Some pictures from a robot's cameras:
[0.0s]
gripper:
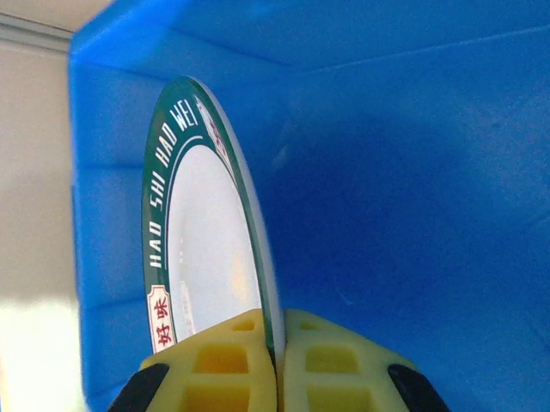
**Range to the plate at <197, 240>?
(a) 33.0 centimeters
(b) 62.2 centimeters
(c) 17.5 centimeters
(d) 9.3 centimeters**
c

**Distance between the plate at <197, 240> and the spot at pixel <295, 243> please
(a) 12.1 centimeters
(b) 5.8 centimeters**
b

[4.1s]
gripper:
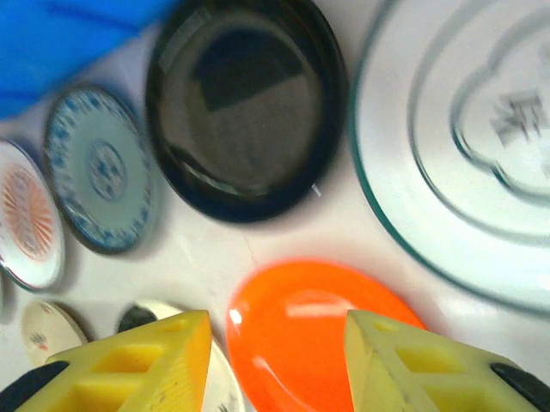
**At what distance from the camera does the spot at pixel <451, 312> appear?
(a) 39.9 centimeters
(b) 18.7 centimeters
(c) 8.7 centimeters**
b

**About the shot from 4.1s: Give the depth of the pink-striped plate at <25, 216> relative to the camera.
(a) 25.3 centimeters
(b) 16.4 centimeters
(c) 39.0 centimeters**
c

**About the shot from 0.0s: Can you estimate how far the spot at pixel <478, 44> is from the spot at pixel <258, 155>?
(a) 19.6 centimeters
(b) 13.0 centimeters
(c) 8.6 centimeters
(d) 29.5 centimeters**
b

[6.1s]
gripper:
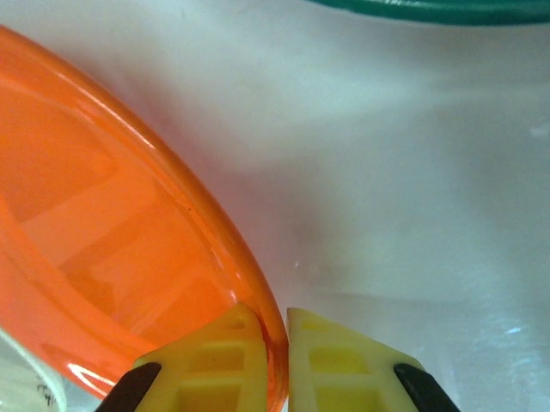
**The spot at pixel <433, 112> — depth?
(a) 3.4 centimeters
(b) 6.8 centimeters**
b

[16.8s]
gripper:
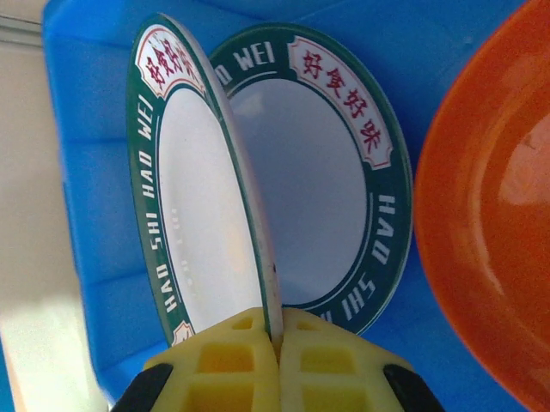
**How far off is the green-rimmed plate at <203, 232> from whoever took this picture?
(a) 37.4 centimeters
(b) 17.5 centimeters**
b

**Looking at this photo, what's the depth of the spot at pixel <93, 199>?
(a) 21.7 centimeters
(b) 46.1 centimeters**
a

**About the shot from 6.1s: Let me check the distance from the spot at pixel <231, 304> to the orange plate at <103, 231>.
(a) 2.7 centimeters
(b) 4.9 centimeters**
b

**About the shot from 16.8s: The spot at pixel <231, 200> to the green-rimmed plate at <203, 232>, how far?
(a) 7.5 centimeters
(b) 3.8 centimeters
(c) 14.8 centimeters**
b

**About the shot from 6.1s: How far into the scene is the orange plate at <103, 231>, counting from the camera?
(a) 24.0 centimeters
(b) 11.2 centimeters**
b

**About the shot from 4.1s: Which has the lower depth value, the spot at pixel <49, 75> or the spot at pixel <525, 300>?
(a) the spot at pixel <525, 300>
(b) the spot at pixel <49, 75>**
a

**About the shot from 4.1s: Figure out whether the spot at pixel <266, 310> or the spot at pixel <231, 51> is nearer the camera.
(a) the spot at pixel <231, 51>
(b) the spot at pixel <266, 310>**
a

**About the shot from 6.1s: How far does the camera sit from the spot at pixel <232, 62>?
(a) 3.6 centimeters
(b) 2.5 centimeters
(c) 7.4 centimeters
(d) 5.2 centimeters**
c

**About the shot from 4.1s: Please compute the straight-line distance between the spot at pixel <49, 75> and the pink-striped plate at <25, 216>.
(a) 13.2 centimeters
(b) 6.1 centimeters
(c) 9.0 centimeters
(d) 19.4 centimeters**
d

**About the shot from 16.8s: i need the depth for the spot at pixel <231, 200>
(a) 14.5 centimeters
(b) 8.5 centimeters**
a

